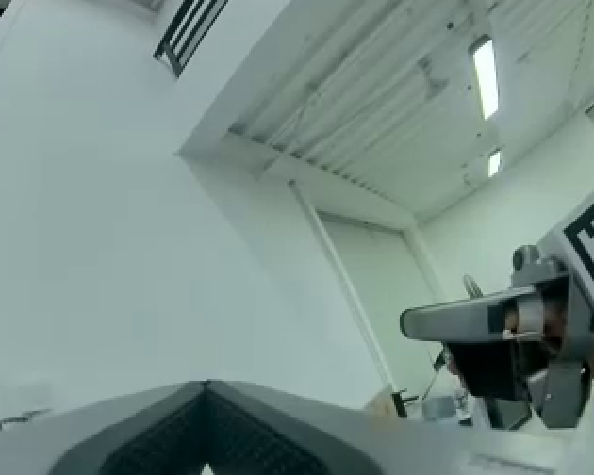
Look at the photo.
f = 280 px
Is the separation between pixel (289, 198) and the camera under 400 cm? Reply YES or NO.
YES
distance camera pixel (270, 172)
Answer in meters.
2.199
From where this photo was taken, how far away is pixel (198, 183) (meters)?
1.480
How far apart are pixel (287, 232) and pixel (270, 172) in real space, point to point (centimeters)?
55.8
